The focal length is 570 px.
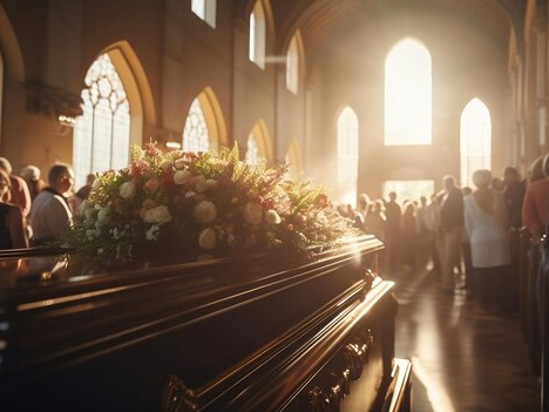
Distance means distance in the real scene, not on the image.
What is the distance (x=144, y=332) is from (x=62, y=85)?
7.36 meters

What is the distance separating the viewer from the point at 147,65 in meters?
9.55

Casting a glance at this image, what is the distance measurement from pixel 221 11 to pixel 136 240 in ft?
39.0

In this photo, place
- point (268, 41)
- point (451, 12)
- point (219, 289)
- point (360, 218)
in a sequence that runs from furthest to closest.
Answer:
point (451, 12), point (268, 41), point (360, 218), point (219, 289)

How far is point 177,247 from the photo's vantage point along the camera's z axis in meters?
1.58

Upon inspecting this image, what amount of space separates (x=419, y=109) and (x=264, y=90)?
24.5 feet

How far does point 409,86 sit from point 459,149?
2.88 m

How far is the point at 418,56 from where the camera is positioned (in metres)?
20.3

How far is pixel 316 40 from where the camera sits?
19252 millimetres

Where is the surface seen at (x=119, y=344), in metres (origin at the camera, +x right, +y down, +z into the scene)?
(-0.20, 0.18, 0.75)

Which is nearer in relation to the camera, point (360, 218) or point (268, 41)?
point (360, 218)

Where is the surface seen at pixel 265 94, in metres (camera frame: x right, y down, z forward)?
(-0.23, -2.97, 15.25)

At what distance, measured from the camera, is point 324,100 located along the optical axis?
20.9 metres

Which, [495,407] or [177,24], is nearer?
[495,407]

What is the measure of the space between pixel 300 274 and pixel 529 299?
344 centimetres

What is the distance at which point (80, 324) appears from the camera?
27.6 inches

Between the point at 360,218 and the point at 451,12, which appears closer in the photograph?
the point at 360,218

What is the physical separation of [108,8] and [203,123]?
14.1ft

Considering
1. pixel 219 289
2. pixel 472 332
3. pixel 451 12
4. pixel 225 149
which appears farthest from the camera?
pixel 451 12

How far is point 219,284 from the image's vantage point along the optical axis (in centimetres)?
108

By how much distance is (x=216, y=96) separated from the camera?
12295 mm

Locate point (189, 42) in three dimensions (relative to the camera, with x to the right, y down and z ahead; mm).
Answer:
(-1641, -3148, 11057)

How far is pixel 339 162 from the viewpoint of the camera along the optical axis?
2109 centimetres
